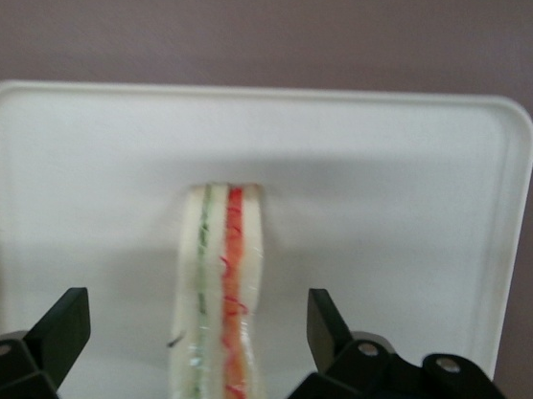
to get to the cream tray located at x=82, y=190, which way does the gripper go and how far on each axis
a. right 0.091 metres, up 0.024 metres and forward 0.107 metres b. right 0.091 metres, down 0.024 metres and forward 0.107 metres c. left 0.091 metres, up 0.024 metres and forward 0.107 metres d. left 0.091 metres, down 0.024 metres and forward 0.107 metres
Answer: c
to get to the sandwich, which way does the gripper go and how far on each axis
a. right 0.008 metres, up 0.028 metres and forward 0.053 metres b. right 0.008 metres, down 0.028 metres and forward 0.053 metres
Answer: b
